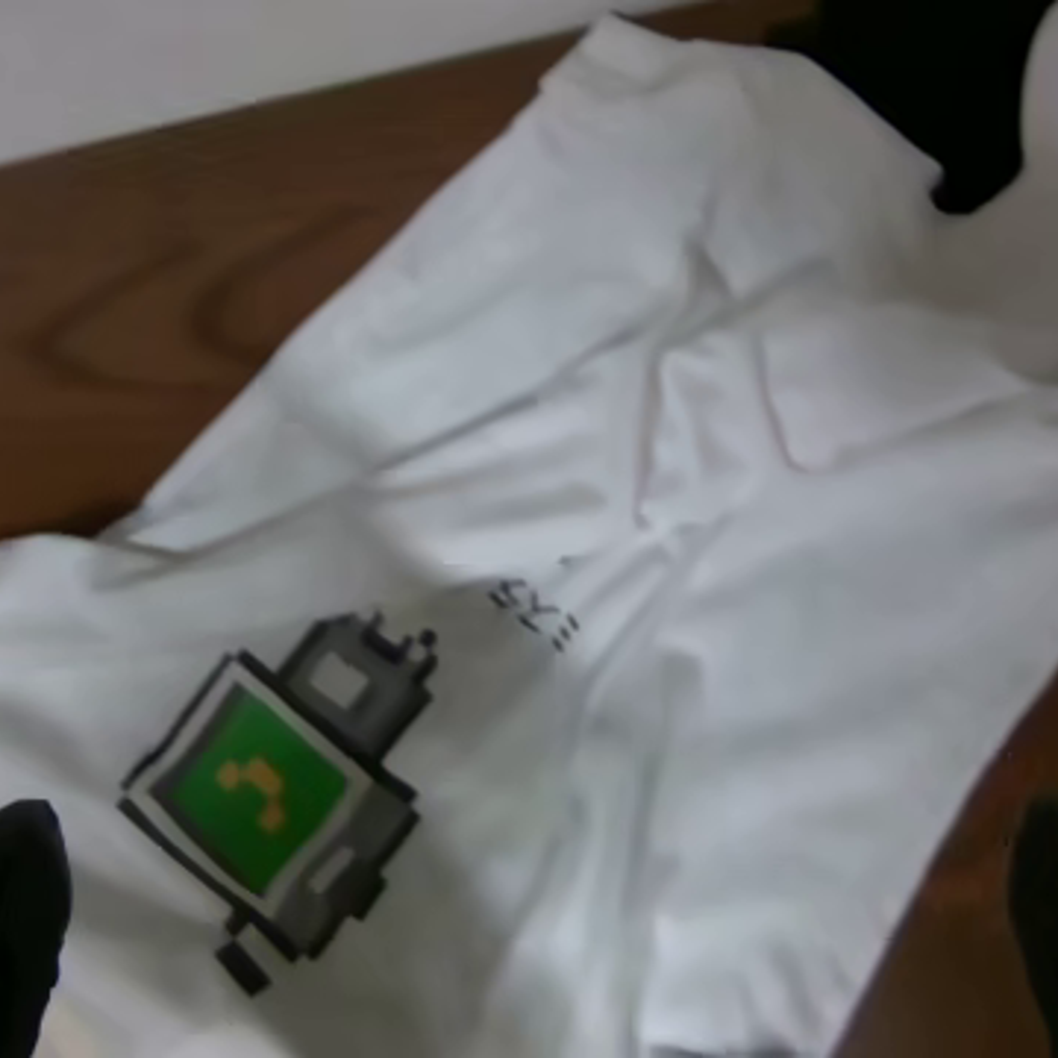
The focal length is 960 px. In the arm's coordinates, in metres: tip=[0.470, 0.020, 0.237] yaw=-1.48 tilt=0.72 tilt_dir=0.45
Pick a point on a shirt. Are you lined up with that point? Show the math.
Shirt: pixel (833, 501)
Where the gripper would land if lowered vertically: (745, 790)
Error right in the image ≈ 0.034 m
Error up in the image ≈ 0.096 m
Image right, in the arm's axes = (cos(yaw), sin(yaw)) = (cos(-1.48), sin(-1.48)) = (0.091, -0.996)
Image up, in the arm's axes = (-sin(yaw), cos(yaw)) = (0.996, 0.091)
Move = error right × image right + error up × image up = 0.034 × (0.091, -0.996) + 0.096 × (0.996, 0.091) = (0.099, -0.025) m
Goal = tip + move = (0.470, 0.020) + (0.099, -0.025) = (0.569, -0.005) m
Length of the move = √(0.099² + (-0.025)²) = 0.102 m
Lined up (within 0.02 m)? 0.102 ≥ 0.02, so no
